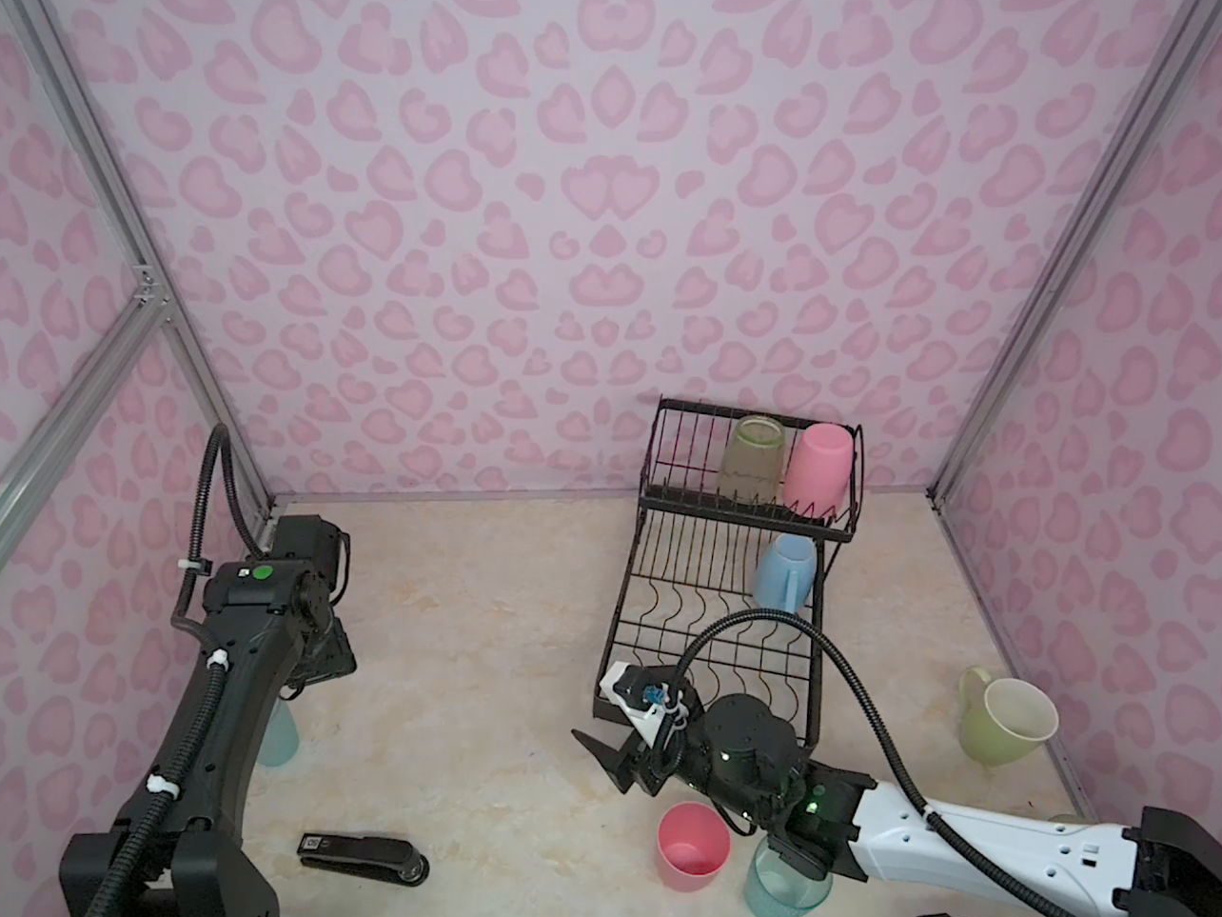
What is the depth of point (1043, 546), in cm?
103.2
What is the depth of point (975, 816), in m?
0.523
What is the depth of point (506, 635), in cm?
105.1
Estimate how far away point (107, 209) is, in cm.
85.4
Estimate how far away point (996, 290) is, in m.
0.984
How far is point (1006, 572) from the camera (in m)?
1.109
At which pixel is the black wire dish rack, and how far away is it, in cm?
(857, 442), 87.0 cm
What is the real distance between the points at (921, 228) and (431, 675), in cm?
88.7
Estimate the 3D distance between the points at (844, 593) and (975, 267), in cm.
48.4
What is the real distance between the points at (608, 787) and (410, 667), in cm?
33.0
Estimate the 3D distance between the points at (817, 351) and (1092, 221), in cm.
34.6
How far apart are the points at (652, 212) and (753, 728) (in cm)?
66.7
